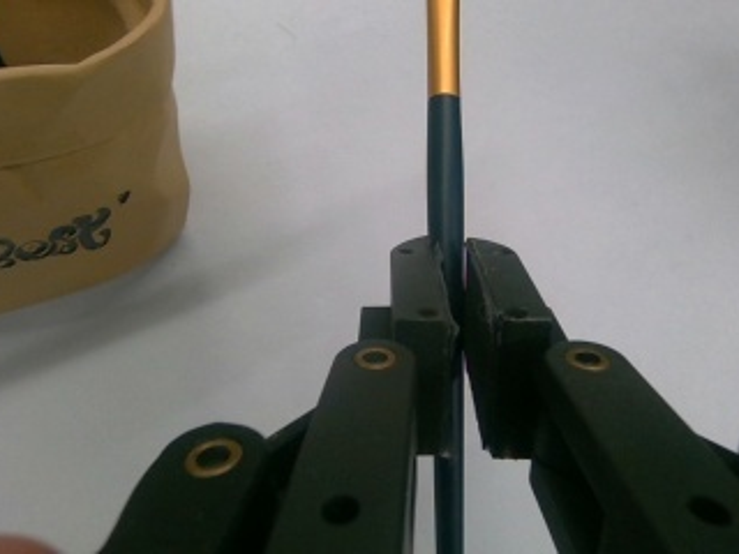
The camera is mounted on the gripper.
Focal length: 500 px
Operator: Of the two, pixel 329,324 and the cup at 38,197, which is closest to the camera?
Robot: the cup at 38,197
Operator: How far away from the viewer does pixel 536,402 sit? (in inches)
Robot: around 3.1 in
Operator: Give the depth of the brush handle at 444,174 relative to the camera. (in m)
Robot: around 0.097 m
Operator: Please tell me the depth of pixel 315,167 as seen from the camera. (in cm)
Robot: around 18.3 cm
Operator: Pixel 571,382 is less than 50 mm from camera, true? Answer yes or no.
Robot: no
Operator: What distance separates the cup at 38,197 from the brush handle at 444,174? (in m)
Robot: around 0.080 m
